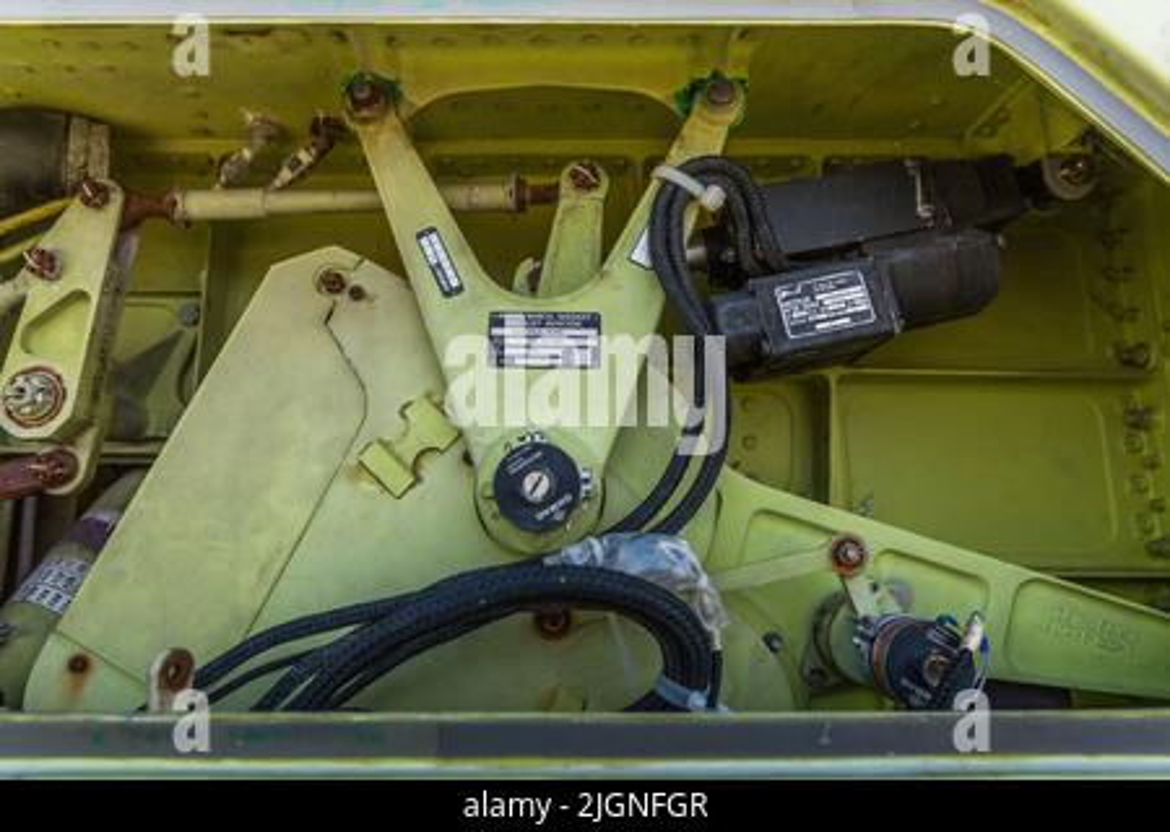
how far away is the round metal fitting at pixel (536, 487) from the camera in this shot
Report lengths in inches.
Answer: 51.6
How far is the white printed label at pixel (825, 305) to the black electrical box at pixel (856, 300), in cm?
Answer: 2.8
